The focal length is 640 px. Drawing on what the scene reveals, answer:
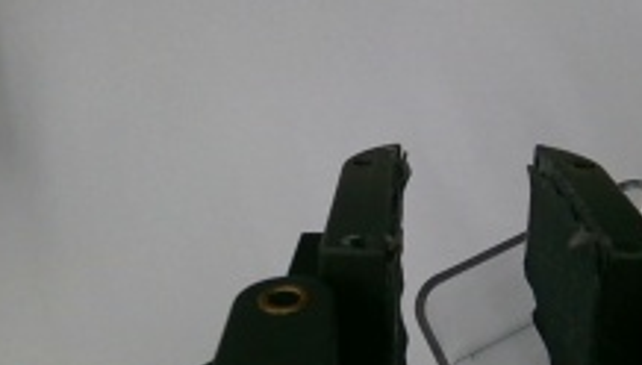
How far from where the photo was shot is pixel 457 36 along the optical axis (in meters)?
0.28

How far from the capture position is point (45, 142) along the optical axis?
0.30m

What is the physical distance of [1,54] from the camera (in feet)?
1.10

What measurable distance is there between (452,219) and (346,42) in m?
0.10

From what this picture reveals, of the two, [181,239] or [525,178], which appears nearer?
[525,178]

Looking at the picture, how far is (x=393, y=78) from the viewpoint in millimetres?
281

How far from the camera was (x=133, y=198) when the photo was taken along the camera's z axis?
11.14 inches

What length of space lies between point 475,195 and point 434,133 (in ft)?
0.11

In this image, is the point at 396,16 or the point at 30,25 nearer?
the point at 396,16

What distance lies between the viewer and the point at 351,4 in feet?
1.00

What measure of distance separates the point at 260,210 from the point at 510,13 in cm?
14.3

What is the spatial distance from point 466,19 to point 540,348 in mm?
150

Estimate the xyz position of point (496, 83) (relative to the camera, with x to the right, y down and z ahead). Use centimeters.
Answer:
(7.6, -4.3, 26.9)

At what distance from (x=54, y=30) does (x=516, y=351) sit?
0.875 ft

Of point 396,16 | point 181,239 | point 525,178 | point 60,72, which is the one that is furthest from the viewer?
point 60,72

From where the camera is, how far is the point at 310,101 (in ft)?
0.93

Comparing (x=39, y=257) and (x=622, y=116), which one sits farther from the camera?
(x=39, y=257)

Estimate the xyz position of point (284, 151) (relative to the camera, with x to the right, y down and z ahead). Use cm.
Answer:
(-1.4, -1.3, 27.7)

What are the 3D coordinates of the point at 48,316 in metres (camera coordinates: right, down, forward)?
(-0.105, 0.052, 0.268)

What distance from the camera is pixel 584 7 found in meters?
0.28

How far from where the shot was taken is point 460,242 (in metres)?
0.24

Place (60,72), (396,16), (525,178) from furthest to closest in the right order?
(60,72), (396,16), (525,178)

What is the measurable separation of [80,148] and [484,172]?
0.18m
